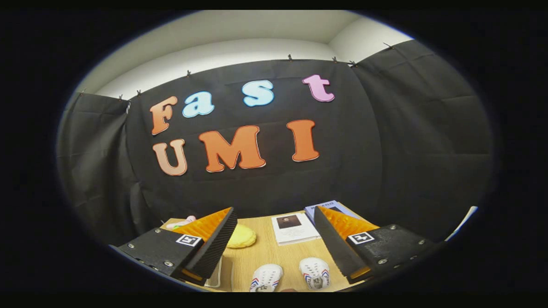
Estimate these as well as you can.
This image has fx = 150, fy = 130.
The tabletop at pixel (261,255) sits 20 inches from the camera.
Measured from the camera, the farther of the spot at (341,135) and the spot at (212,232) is the spot at (341,135).
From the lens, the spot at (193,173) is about 34 inches away.
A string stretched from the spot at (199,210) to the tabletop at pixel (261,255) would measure 23 inches.
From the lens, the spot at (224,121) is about 34 inches away.
